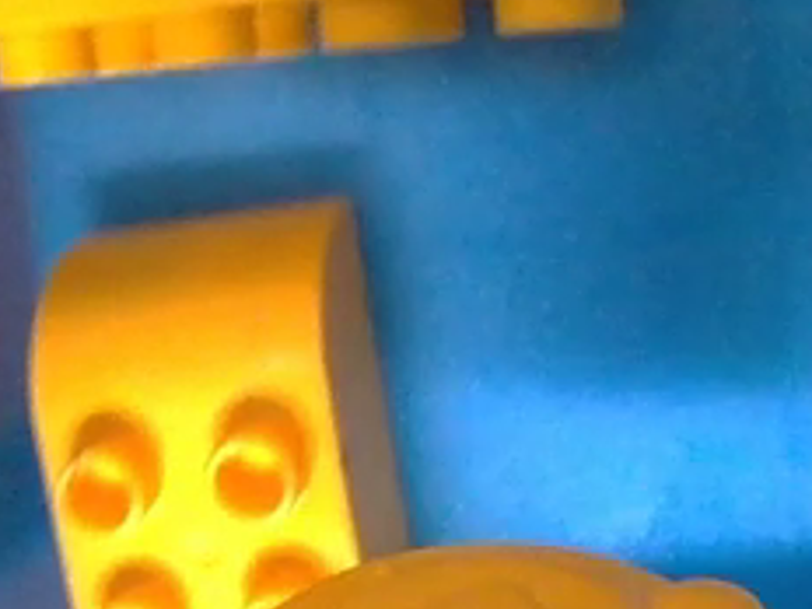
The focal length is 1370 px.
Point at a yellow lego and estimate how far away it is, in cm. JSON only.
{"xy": [204, 369], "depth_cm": 13.6}
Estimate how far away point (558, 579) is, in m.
0.078
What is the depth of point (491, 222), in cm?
14.7
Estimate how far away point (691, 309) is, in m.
0.145
